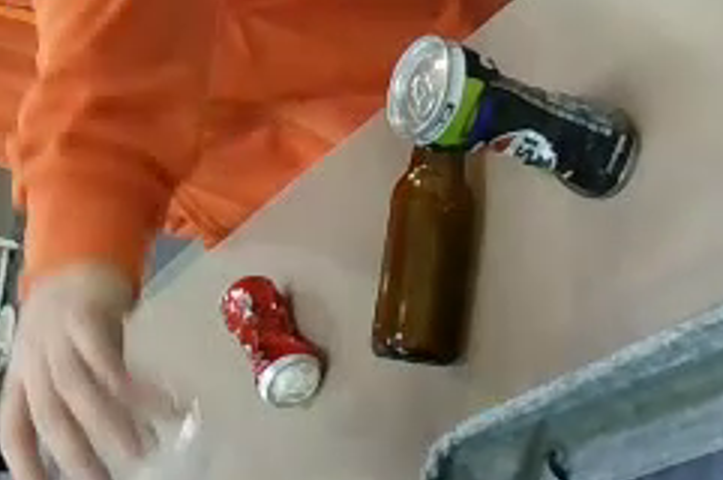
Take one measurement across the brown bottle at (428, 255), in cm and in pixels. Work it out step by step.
Actual size ≈ 5.5 cm
Edge pixels: (385, 250), (472, 261)
Size in pixels = √((472 − 385)² + (261 − 250)²) = 88 px
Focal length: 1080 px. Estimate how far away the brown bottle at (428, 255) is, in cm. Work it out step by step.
Distance = focal length × actual size / size in pixels = 1080 × 5.5 / 88 = 67.5 cm
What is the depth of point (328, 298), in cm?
84.2
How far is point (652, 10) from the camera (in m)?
0.579
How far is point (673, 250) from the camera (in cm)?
53.3
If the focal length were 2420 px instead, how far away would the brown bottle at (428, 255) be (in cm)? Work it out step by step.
Distance = focal length × actual size / size in pixels = 2420 × 5.5 / 88 = 151.2 cm
